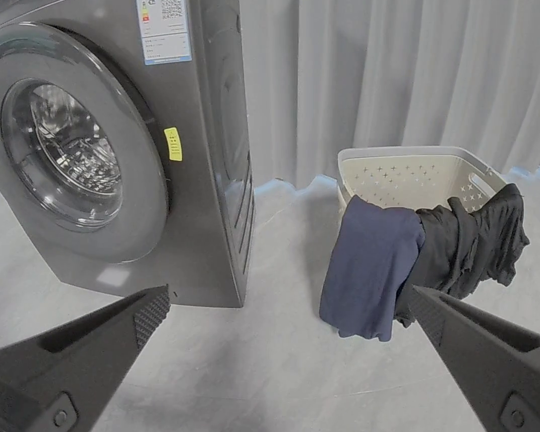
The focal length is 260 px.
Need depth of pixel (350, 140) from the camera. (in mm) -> ~938 millimeters
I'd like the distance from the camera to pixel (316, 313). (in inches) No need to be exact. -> ~27 inches
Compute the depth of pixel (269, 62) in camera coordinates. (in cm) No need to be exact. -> ~81 centimeters
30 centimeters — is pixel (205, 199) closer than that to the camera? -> no
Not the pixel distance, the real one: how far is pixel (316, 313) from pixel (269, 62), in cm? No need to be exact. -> ~80 centimeters
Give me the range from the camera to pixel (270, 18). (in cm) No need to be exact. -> ~71 centimeters
